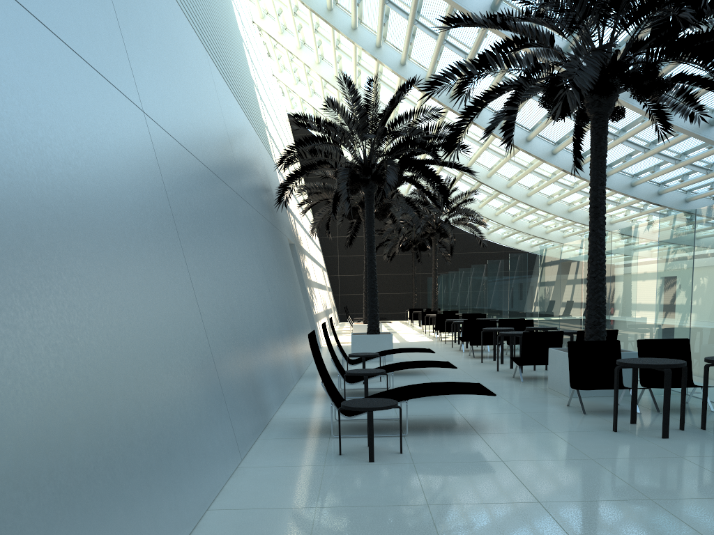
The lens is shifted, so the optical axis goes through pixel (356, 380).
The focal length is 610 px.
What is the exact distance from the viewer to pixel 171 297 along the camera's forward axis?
4887 millimetres

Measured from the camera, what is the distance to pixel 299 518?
14.0ft

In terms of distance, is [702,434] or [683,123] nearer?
[702,434]

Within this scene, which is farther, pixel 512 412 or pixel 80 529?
pixel 512 412

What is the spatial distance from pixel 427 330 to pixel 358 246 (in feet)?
44.8

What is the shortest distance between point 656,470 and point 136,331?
432cm

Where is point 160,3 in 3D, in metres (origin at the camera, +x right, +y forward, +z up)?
(-2.36, 7.27, 4.51)

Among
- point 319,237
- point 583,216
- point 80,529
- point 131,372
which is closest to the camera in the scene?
point 80,529

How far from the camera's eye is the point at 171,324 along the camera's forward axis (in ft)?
15.5

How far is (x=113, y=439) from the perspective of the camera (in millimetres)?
3239

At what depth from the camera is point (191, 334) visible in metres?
5.18

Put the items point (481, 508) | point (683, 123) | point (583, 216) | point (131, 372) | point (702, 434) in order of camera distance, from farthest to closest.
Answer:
point (583, 216)
point (683, 123)
point (702, 434)
point (481, 508)
point (131, 372)

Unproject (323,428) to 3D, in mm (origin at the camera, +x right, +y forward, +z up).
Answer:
(-394, 7225, -566)

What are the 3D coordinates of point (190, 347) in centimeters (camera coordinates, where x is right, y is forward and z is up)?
(-138, 504, 27)

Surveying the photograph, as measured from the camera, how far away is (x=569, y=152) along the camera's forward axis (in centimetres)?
2022

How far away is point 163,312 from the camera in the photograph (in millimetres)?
4582

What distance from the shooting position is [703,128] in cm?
1420

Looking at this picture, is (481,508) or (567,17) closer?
(481,508)

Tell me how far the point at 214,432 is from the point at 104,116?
2.53 metres

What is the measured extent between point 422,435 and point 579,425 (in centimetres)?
186

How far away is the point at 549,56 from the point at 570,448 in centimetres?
714

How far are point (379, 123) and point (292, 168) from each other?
49.9 feet

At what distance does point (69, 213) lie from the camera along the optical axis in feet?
11.1
